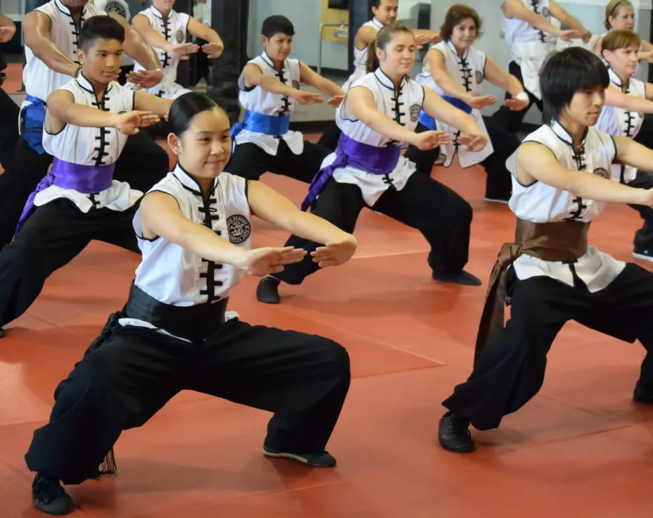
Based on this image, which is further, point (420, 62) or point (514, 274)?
point (420, 62)

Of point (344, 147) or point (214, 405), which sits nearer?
point (214, 405)

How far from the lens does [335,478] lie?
191 inches

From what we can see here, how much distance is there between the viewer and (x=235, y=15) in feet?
44.6

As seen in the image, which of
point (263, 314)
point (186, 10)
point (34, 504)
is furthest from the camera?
point (186, 10)

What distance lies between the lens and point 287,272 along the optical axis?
25.0ft

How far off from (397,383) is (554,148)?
1.21m

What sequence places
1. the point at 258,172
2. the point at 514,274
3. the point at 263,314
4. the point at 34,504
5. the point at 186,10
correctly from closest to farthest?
1. the point at 34,504
2. the point at 514,274
3. the point at 263,314
4. the point at 258,172
5. the point at 186,10

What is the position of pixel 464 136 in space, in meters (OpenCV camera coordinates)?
(0.50, -0.44, 6.65)

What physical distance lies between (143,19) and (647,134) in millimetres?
2991

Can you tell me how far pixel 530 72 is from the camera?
1283 centimetres

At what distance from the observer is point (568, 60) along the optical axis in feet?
16.9

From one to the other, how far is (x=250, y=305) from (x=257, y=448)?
244cm

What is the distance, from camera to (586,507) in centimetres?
463

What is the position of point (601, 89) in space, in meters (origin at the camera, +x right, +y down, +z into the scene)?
(0.76, -0.47, 5.14)

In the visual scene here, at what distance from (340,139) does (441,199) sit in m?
0.52

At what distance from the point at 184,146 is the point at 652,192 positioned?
1198mm

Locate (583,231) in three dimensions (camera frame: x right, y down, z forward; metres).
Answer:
(0.75, -0.08, 5.36)

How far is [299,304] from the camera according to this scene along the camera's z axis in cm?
763

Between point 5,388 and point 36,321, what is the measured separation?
1235mm

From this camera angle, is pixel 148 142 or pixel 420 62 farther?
pixel 420 62

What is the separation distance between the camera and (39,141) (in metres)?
7.82

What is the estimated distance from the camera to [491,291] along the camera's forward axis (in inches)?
210
